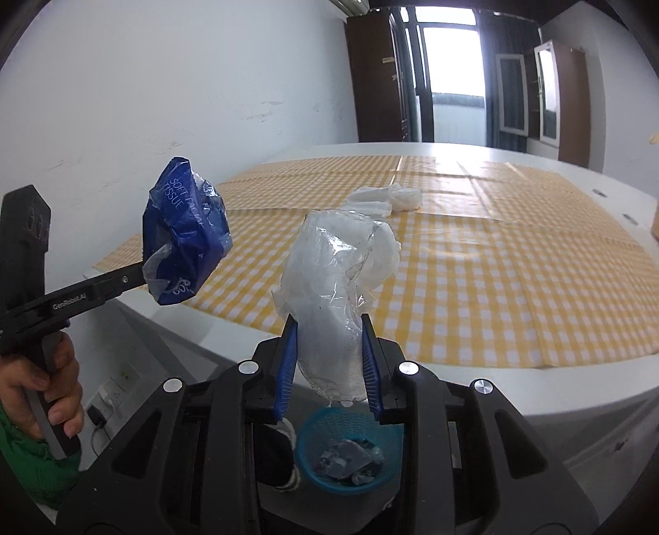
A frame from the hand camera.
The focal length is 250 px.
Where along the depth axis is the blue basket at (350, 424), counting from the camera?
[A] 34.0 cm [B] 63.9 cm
B
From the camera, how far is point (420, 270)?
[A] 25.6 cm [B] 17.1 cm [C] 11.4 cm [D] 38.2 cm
A
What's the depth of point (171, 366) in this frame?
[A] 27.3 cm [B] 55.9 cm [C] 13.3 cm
B
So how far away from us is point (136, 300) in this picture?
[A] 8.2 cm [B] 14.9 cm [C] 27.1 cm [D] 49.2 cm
C
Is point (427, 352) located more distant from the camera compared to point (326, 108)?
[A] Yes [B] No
B
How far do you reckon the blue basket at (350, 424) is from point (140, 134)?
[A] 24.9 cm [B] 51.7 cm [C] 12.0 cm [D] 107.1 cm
D
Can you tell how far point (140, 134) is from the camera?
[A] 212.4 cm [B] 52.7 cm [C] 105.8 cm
B
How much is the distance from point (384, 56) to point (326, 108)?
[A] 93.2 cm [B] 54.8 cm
A
